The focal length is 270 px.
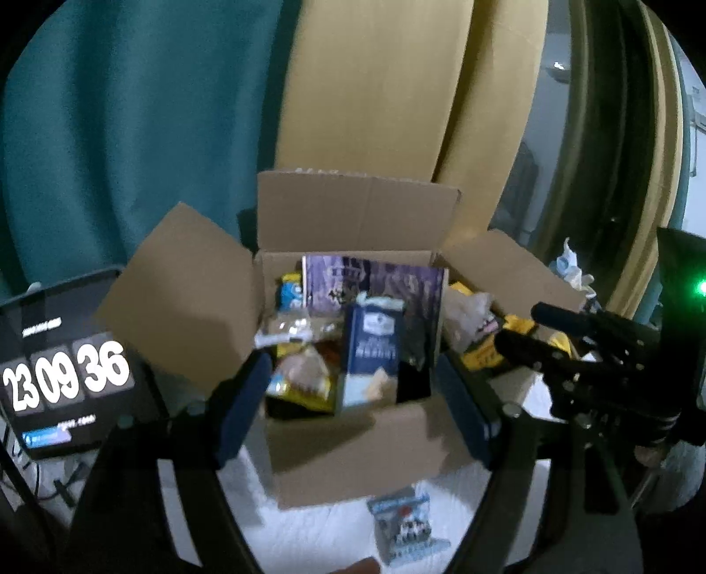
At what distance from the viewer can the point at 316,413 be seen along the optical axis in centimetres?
20.1

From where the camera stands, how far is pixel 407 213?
1.127ft

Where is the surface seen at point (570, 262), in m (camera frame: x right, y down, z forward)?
(0.457, -0.048, 0.424)

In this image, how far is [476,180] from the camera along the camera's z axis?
12.90 inches

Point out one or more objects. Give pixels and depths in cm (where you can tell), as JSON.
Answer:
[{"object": "white desk", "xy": [308, 538]}, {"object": "small blue-and-white snack packet", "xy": [407, 527]}, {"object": "navy cracker pack", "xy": [373, 353], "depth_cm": 21.6}]

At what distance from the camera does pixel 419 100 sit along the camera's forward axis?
243 mm

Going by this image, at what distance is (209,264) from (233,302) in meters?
0.045

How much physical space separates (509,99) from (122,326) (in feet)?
1.432

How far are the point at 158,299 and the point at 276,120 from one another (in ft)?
0.798

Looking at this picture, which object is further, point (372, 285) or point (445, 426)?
point (372, 285)

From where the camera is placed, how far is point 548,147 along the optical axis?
779mm

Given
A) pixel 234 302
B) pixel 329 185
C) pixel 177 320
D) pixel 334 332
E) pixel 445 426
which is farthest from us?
pixel 329 185

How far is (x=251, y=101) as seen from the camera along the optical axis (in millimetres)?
246

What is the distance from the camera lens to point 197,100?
19.0cm

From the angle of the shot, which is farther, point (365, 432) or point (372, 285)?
point (372, 285)

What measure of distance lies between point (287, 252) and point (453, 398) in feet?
0.957

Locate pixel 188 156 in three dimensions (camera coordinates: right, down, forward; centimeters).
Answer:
(-16.8, -13.4, 22.3)

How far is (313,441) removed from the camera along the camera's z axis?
0.151m
